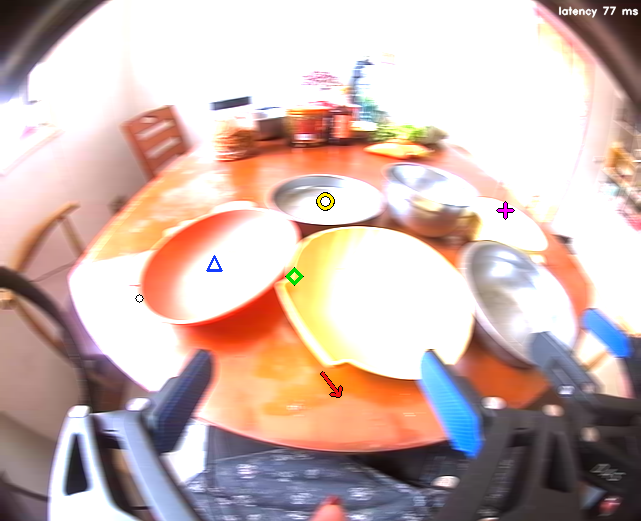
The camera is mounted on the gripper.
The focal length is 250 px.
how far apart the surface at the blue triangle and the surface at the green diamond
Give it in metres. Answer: 0.09 m
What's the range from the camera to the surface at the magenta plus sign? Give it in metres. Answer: 0.27 m
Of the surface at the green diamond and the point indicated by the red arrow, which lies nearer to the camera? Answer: the point indicated by the red arrow
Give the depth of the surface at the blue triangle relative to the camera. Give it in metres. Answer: 0.23 m
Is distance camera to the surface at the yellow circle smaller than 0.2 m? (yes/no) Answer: no
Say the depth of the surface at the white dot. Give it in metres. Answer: 0.16 m
